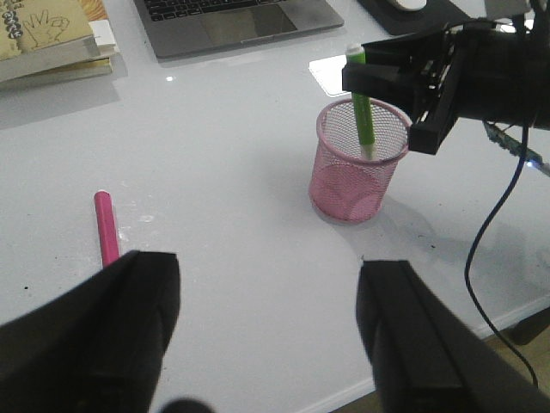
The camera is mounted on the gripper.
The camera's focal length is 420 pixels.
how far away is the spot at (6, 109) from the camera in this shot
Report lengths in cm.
52.9 centimeters.
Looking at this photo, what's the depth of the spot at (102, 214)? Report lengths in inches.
16.6 inches.
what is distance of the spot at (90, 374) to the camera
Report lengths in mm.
73 millimeters.
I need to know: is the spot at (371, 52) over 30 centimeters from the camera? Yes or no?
Yes.
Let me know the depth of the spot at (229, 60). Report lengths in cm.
61.6 centimeters.
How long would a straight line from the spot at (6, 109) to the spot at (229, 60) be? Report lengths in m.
0.294 meters.
